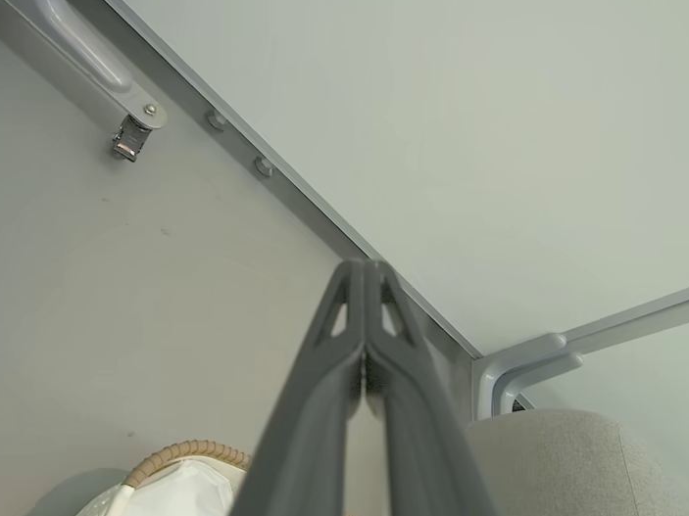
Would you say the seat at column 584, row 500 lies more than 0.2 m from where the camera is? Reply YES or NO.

YES

